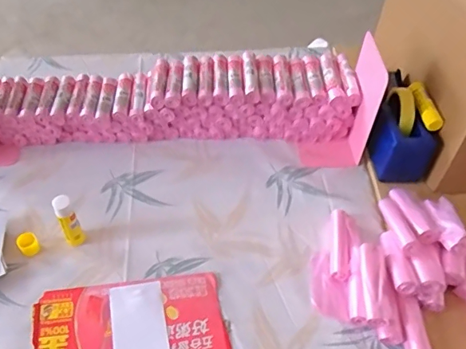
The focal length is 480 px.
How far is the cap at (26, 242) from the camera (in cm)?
78.3
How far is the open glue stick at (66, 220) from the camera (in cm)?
76.3
